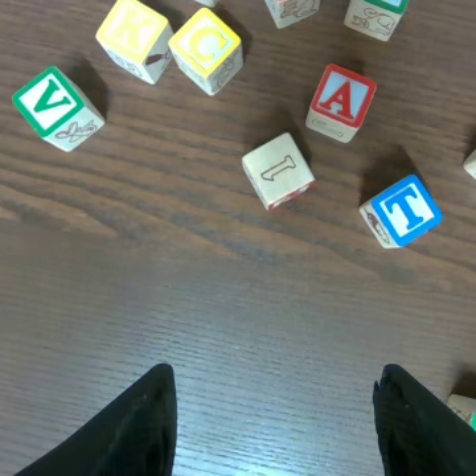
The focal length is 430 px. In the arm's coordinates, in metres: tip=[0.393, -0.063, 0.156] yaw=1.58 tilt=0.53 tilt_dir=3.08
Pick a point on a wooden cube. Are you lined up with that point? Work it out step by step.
Wooden cube: at (277, 169)
Spot straight below the gripper: (259, 313)
Gap right in the picture ≈ 0.008 m
Gap up in the picture ≈ 0.080 m
Picture right, in the arm's axes = (cos(yaw), sin(yaw)) = (cos(1.58), sin(1.58)) = (-0.009, 1.000)
Picture up, in the arm's axes = (-sin(yaw), cos(yaw)) = (-1.000, -0.009)
Move = gap right * picture right + gap up * picture up = 0.008 * (-0.009, 1.000) + 0.080 * (-1.000, -0.009) = (-0.080, 0.007) m
Goal = tip + move = (0.393, -0.063) + (-0.080, 0.007) = (0.313, -0.056) m
Length of the move = sqrt((-0.080)^2 + 0.007^2) = 0.080 m
Lined up (within 0.02 m)? 0.080 >= 0.02, so no
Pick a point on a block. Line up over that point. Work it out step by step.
Block: at (50, 101)
Spot straight below the gripper: (259, 313)
Gap right in the picture ≈ -0.115 m
Gap up in the picture ≈ 0.116 m
Picture right, in the arm's axes = (cos(yaw), sin(yaw)) = (cos(1.58), sin(1.58)) = (-0.009, 1.000)
Picture up, in the arm's axes = (-sin(yaw), cos(yaw)) = (-1.000, -0.009)
Move = gap right * picture right + gap up * picture up = -0.115 * (-0.009, 1.000) + 0.116 * (-1.000, -0.009) = (-0.115, -0.116) m
Goal = tip + move = (0.393, -0.063) + (-0.115, -0.116) = (0.278, -0.179) m
Length of the move = sqrt((-0.115)^2 + (-0.116)^2) = 0.163 m
Lined up already (within 0.02 m)? 0.163 >= 0.02, so no
